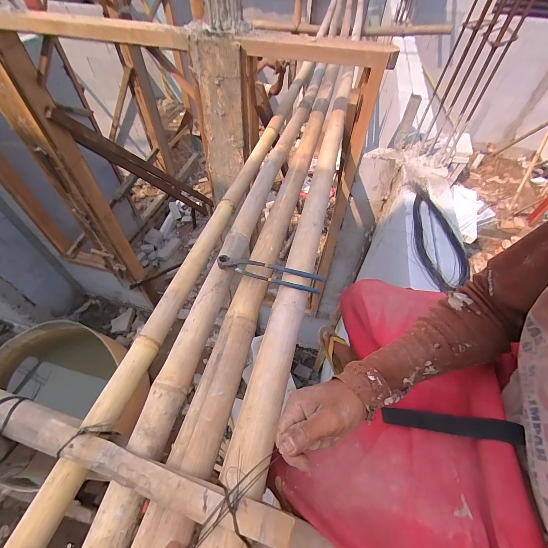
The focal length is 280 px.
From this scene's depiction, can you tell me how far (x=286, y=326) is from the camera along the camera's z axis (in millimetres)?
504

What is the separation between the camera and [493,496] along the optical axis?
32.3cm

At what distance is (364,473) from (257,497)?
0.545 feet

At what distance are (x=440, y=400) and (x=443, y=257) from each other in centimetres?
44.4

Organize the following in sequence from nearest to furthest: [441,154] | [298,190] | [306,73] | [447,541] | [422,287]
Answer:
[447,541], [422,287], [298,190], [441,154], [306,73]

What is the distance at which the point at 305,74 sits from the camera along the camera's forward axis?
4.998 feet

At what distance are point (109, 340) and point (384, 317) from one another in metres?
2.387

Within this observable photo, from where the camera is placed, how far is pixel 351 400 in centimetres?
28.9

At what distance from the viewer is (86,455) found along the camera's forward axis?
1.254 ft

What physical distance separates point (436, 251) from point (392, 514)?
630mm

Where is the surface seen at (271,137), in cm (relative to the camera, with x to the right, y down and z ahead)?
(-0.8, -49.2, 100.5)

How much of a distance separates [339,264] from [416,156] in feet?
2.229

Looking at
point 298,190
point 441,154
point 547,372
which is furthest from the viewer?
point 441,154

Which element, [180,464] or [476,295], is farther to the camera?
[180,464]

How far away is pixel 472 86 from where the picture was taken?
2.858 feet

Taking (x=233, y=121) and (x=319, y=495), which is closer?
(x=319, y=495)

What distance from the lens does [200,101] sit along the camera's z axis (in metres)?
1.052

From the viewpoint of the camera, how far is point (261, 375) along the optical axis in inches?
17.70

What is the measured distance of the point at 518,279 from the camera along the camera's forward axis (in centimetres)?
29.7

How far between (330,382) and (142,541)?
0.299 meters

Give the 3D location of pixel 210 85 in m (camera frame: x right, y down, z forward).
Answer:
(-0.226, -0.673, 0.993)

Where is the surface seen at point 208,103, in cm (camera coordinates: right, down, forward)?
(-24.5, -64.0, 104.2)

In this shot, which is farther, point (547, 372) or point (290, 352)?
point (290, 352)
